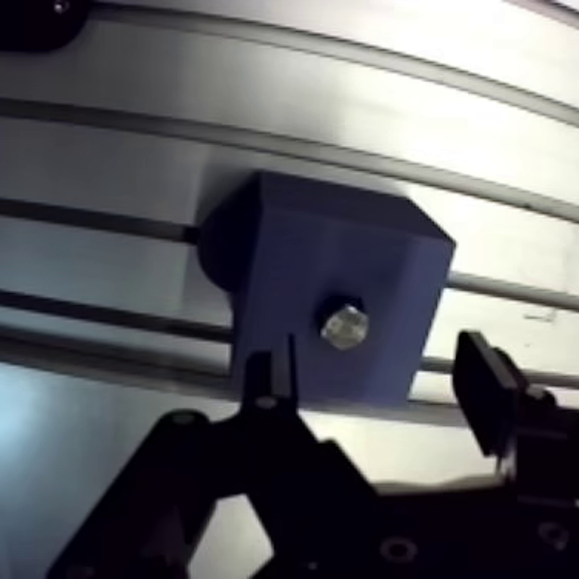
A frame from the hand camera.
Would the small bolt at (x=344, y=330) be too wide to fit between fingers spread 34 mm apart? True or false?
Answer:
false
Tell me the move, in the camera's own directions (left/right, up/down, forward/back), that brings the dark blue block at (x=314, y=245) to where the small bolt at (x=344, y=330) is. Give it in millimeters. Count right and up and forward as positive.
Answer:
11, -31, 5
